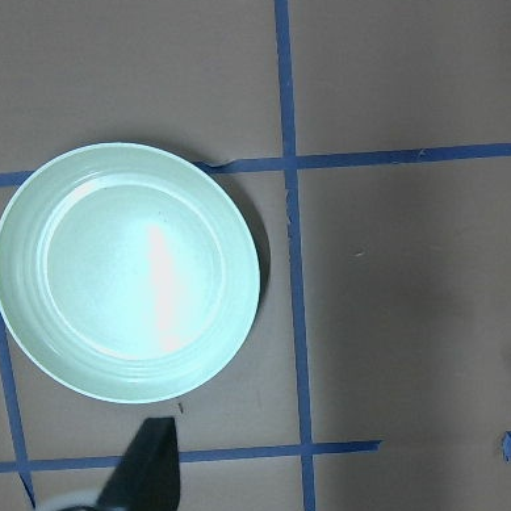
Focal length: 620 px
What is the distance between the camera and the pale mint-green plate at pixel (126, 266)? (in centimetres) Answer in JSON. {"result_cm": 47}
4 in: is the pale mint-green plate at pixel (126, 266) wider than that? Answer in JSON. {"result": true}
